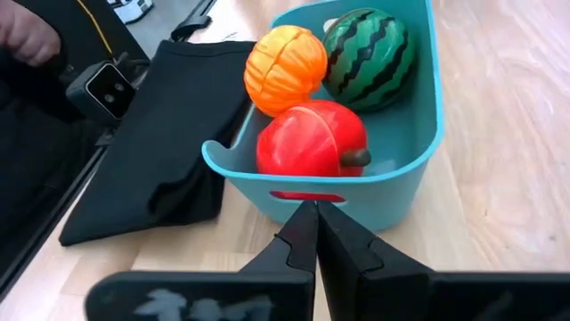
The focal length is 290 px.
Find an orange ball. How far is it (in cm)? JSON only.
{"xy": [285, 69], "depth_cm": 15.9}
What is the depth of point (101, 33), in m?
2.047
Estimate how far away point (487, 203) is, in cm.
14.5
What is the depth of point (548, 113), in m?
0.168
